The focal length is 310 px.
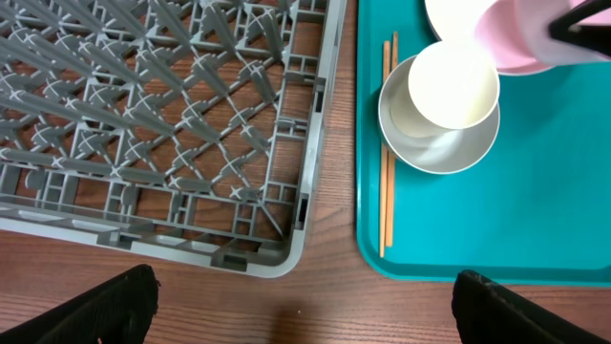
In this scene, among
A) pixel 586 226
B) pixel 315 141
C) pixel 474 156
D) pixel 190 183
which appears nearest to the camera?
pixel 315 141

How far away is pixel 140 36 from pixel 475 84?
0.35 metres

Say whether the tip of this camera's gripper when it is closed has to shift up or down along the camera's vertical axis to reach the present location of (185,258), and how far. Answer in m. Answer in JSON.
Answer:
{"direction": "down", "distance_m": 0.033}

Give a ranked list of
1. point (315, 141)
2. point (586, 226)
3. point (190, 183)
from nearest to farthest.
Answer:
point (315, 141) < point (190, 183) < point (586, 226)

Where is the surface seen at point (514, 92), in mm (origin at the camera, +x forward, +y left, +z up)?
(349, -235, 92)

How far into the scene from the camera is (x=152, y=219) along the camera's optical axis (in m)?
0.34

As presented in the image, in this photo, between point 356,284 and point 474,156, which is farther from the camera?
point 356,284

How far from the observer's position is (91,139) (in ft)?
1.07

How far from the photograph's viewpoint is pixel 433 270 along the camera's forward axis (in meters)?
0.33

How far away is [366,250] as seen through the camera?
0.32 m

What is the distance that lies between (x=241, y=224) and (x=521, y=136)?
0.33 m

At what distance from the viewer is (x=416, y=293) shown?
33.5 centimetres

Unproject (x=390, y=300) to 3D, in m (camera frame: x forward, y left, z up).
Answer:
(0.336, -0.092, -0.138)

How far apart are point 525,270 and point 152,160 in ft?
1.41

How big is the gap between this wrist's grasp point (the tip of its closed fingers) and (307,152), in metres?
0.16

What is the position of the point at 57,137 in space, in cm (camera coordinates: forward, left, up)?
(34.8, 28.2, 4.1)

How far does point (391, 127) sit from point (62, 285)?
1.334 ft

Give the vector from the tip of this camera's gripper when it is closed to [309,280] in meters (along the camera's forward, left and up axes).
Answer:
(0.244, -0.004, -0.084)

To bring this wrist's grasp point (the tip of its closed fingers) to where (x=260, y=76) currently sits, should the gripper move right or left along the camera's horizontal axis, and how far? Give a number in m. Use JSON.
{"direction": "left", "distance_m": 0.039}

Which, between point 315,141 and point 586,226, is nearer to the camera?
point 315,141

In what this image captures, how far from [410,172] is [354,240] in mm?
98

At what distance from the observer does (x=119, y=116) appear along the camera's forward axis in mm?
325

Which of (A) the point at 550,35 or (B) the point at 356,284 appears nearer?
(A) the point at 550,35

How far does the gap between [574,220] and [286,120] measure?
331mm

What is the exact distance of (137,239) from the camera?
0.26m

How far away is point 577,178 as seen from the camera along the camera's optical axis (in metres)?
0.34

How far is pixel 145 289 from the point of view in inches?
3.51
